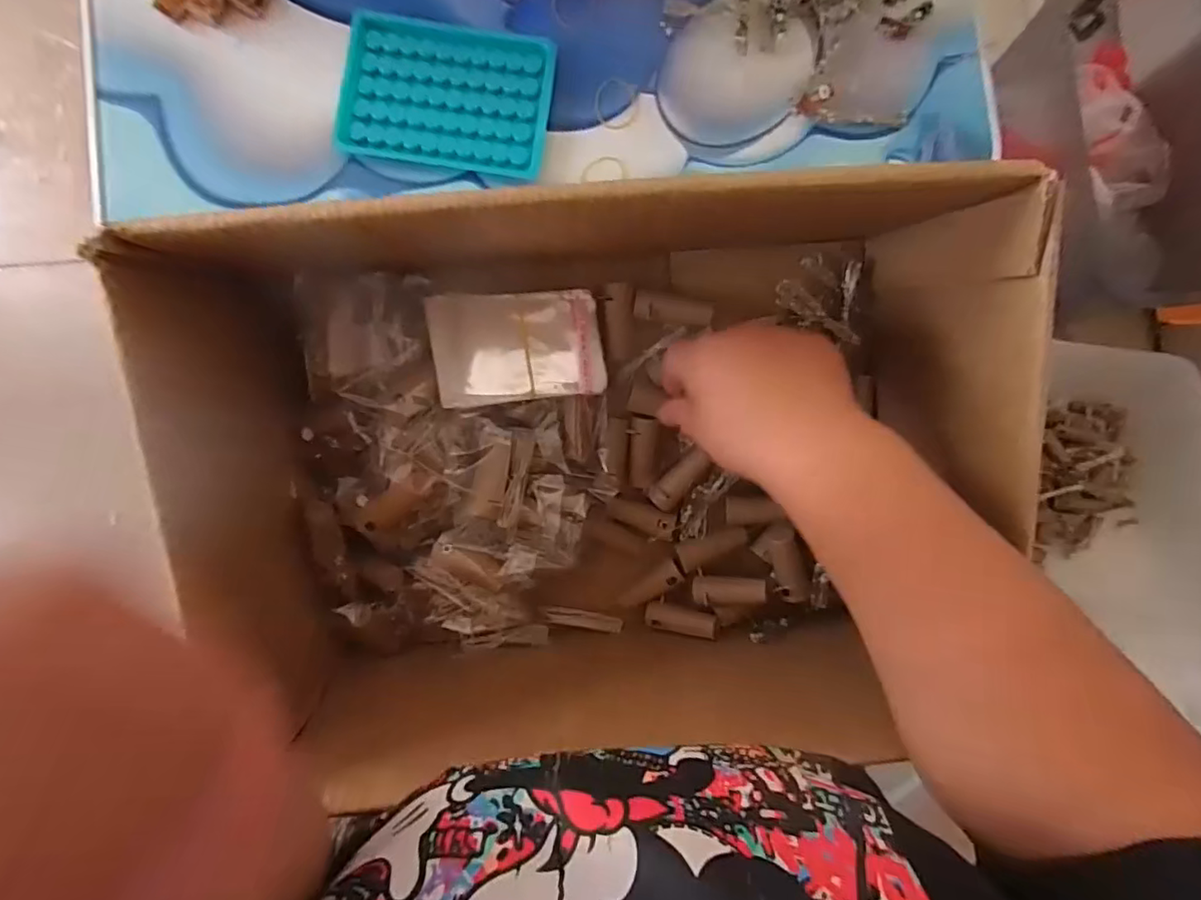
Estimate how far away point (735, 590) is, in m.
0.39
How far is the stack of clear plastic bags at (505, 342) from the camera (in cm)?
34.5
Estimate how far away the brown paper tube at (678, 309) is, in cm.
36.4
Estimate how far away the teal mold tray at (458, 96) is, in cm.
37.0
